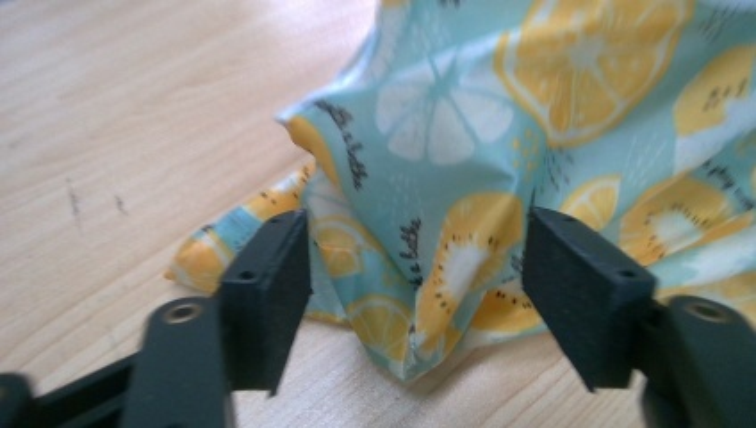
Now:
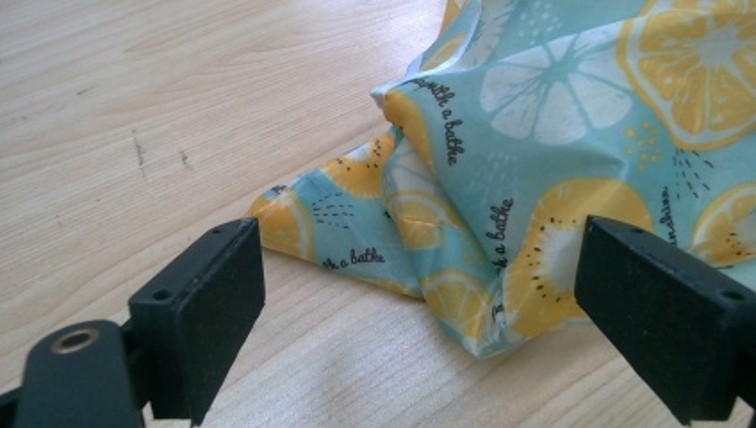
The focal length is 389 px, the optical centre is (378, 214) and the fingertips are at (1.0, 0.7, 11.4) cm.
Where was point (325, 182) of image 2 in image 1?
[247, 219]
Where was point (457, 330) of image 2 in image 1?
[382, 355]
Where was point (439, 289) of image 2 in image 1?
[363, 315]
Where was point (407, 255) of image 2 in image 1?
[331, 284]
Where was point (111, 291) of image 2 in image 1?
[44, 351]
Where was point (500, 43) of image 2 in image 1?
[395, 57]
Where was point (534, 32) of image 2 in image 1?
[425, 44]
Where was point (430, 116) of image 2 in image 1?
[332, 142]
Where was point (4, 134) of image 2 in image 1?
out of view
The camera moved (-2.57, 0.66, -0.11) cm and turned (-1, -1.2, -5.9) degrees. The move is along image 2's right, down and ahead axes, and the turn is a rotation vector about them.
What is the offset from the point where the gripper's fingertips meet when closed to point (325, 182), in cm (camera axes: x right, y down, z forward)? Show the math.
Match in image 1: (247, 219)
Lens distortion: small
Corrected for the turn = (247, 219) rotated by (1, 1.2, 5.9) degrees = (256, 199)
Disparity in x = 256 - 325 = -69 px
Pixels from centre = 256 - 378 = -122 px
Depth = (focal length * move right - pixels from centre * move ahead) / disparity = (389 * (-2.57) - (-122) * (-0.11)) / (-69) = (-999.73 - 13.42) / (-69) = -1013.15 / (-69) = 14.7 cm
Right of the camera = (x - centre x) * depth / focal length = (325 - 378) * 14.7 / 389 = -2.0 cm
Down from the camera = (y - centre y) * depth / focal length = (182 - 214) * 14.7 / 389 = -1.2 cm
Offset = (right, down, depth) - fingertips = (-2.0, -1.2, 14.7) - (1.0, 0.7, 11.4) = (-3.0, -1.9, 3.3) cm
Between the fingers? no
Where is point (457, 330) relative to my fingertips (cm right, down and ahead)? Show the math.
Match in image 1: (382, 355)
Lens distortion: small
Corrected for the turn = (382, 355) rotated by (1, 1.2, 5.9) degrees = (376, 347)
Disparity in x = 376 - 457 = -81 px
Pixels from centre = 376 - 378 = -2 px
Depth = (focal length * move right - pixels from centre * move ahead) / disparity = (389 * (-2.57) - (-2) * (-0.11)) / (-81) = (-999.73 - 0.22) / (-81) = -999.95 / (-81) = 12.3 cm
Right of the camera = (x - centre x) * depth / focal length = (457 - 378) * 12.3 / 389 = 2.5 cm
Down from the camera = (y - centre y) * depth / focal length = (330 - 214) * 12.3 / 389 = 3.7 cm
Offset = (right, down, depth) - fingertips = (2.5, 3.7, 12.3) - (1.0, 0.7, 11.4) = (1.5, 3.0, 0.9) cm
Between the fingers? no
